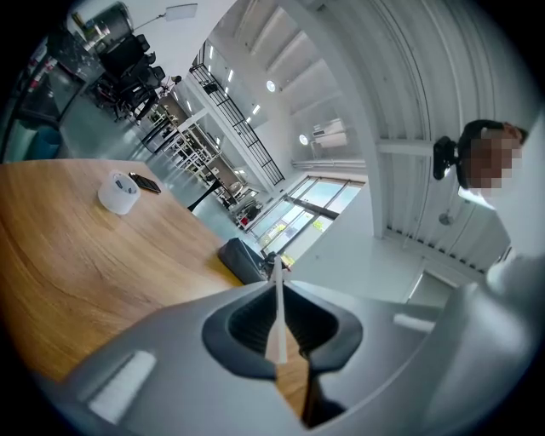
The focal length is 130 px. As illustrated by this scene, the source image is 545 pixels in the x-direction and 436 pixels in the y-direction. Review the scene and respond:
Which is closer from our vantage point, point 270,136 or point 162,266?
point 162,266

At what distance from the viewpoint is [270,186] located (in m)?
6.412

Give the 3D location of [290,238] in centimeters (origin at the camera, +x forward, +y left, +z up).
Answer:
(423.1, -50.9, -67.1)

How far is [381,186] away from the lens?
152.8 cm

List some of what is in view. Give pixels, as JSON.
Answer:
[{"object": "card", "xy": [277, 311]}]

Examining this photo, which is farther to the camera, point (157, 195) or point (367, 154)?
point (367, 154)

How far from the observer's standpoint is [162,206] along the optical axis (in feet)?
1.435

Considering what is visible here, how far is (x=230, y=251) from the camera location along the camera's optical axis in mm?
597

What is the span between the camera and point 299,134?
5366mm

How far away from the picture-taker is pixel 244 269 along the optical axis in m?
0.590

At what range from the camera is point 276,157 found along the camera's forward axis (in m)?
6.056

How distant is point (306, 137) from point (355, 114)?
4770 mm

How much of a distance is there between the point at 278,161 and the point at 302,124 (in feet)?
6.809

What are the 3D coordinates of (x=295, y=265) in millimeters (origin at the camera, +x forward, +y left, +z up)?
(3065, -506, -1180)

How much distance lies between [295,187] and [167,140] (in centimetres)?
505.3

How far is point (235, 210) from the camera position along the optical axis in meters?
5.678

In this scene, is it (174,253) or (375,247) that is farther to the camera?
(375,247)

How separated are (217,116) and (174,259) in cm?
620.1
